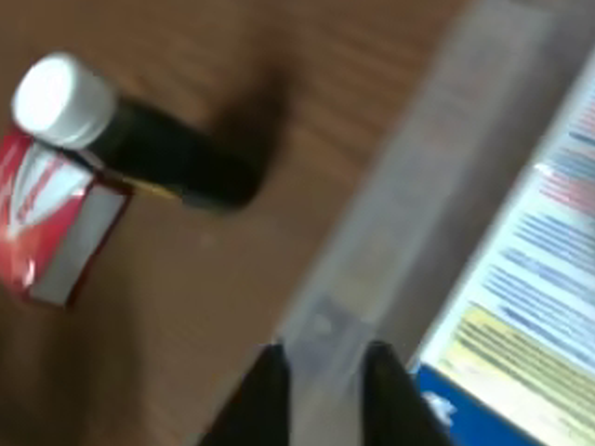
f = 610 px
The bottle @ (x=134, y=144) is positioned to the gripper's left.
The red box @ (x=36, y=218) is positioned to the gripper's left.
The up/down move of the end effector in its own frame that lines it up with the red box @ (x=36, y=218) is 8 centimetres down.
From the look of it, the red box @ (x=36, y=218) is 31 centimetres from the camera.
